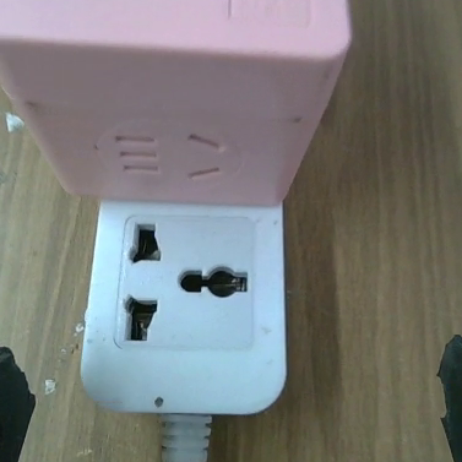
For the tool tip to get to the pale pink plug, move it 1 cm to the left, 6 cm up and 0 cm forward.
